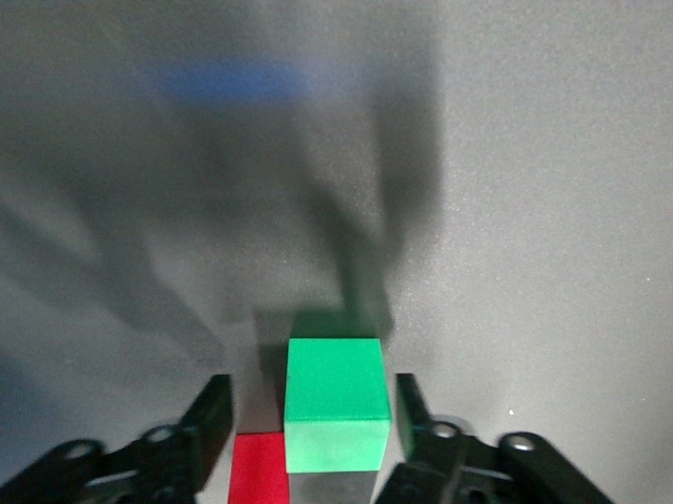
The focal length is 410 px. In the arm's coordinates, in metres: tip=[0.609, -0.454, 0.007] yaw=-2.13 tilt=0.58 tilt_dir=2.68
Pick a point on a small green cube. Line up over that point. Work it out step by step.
Small green cube: pixel (333, 404)
Where the gripper would land: (314, 410)
Error right in the image ≈ 0.008 m
Error up in the image ≈ 0.029 m
Image right, in the arm's axes = (cos(yaw), sin(yaw)) = (cos(-2.13), sin(-2.13)) = (-0.531, -0.848)
Image up, in the arm's axes = (-sin(yaw), cos(yaw)) = (0.848, -0.531)
Move = error right × image right + error up × image up = 0.008 × (-0.531, -0.848) + 0.029 × (0.848, -0.531) = (0.020, -0.022) m
Target = tip + move = (0.609, -0.454) + (0.020, -0.022) = (0.629, -0.476) m
Distance to move = √(0.020² + (-0.022)²) = 0.030 m
Lined up already (within 0.02 m)? 0.030 ≥ 0.02, so no
